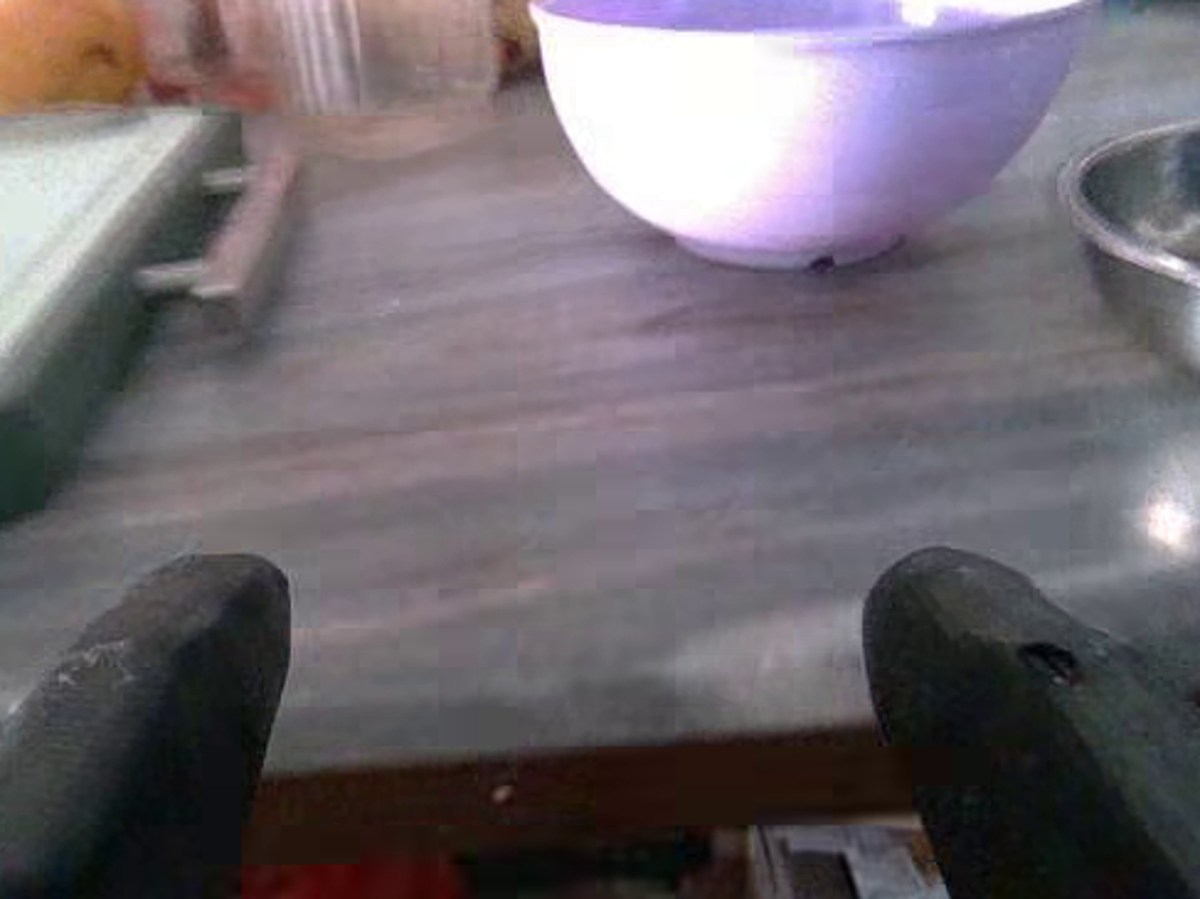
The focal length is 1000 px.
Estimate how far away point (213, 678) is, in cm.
7.9
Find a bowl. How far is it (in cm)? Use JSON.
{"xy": [802, 107], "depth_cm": 20.5}
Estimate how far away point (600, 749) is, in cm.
14.5
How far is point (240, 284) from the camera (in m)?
0.242
